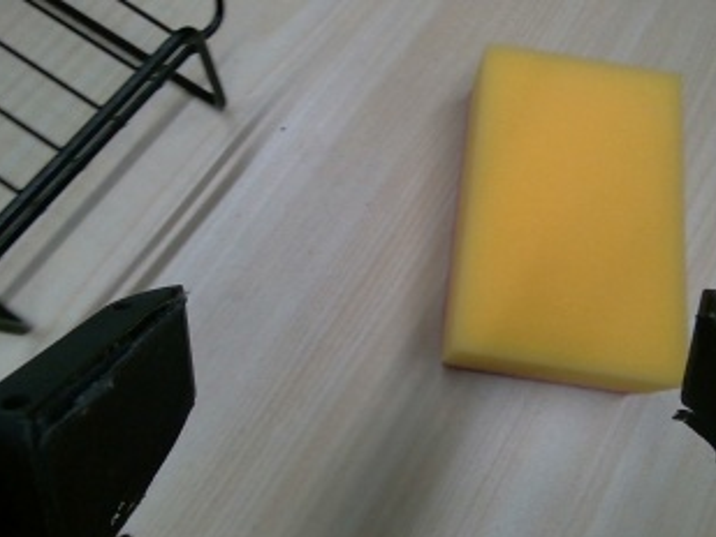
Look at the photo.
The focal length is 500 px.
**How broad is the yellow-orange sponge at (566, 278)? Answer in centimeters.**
approx. 7.0cm

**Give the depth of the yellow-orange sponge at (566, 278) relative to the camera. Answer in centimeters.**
approx. 15.1cm

